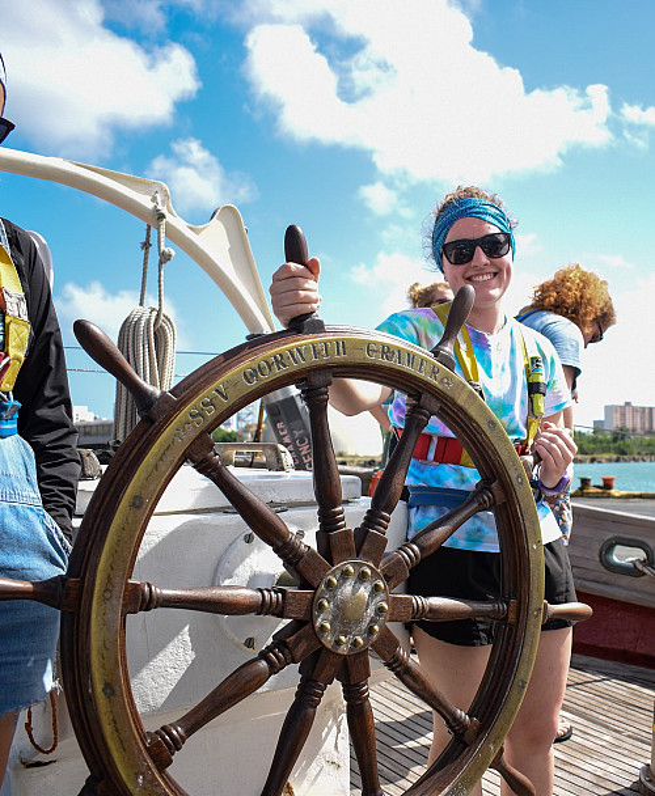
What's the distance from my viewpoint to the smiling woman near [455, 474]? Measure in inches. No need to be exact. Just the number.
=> 100
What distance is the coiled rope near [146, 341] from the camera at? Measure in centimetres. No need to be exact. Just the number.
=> 355
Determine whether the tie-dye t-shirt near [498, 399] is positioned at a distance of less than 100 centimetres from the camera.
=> Nope.
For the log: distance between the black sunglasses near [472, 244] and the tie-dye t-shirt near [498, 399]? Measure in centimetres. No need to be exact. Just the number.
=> 37
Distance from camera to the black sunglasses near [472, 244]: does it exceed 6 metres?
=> Nope.
